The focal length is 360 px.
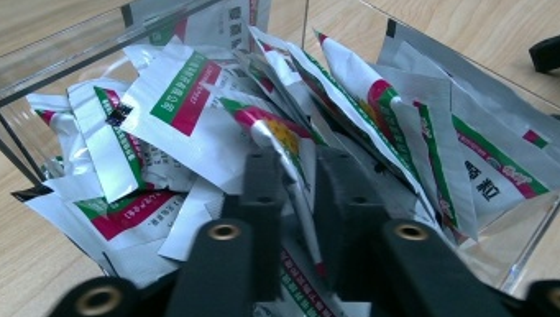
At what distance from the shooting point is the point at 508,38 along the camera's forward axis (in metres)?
0.325

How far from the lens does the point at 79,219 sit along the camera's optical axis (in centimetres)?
8.6

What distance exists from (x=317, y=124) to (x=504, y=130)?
0.061 meters

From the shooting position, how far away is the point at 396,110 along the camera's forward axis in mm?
113

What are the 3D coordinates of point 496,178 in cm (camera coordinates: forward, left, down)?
(13.1, -7.7, 0.7)

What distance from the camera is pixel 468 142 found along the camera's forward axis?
133 millimetres

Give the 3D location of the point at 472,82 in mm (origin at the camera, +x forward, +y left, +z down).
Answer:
(133, -70, -28)

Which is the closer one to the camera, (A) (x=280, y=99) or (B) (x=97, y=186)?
(B) (x=97, y=186)

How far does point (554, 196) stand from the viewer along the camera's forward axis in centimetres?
11.8

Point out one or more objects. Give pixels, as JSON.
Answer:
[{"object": "box wall", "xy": [117, 50]}]

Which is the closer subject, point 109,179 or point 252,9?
point 109,179

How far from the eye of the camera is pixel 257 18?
0.175 meters

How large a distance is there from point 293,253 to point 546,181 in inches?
3.46

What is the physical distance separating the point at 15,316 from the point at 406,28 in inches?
8.76

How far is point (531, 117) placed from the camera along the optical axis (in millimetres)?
125

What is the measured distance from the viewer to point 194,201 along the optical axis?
91mm

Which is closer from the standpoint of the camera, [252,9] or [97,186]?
[97,186]

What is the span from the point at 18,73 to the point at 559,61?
349 mm
